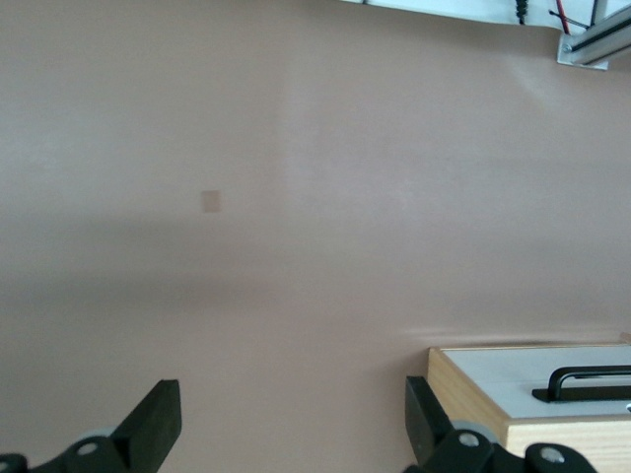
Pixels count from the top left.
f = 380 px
I want the one farther from the camera, the spot at (x=515, y=45) or the handle located at (x=592, y=371). Answer: Probably the spot at (x=515, y=45).
Where along the depth axis is the spot at (x=53, y=311), counting from the camera? Answer: About 52.0 cm from the camera.
the depth at the spot at (x=247, y=376)? Answer: 56.6 cm or so.
What is the depth value of the spot at (x=593, y=206)? Answer: 58.6 cm.
How far off is the spot at (x=158, y=267) from whoever took this picture? Answer: It's 52.7 cm away.
Please determine how far apart the spot at (x=158, y=267) and the handle located at (x=592, y=371) are. Answer: roughly 56.7 cm
is the camera less than 100 cm away from the spot at (x=192, y=401)
Yes or no? Answer: yes
How much distance lies between the spot at (x=593, y=206) and the spot at (x=247, y=376), point to point? Answer: I get 58.8 cm.
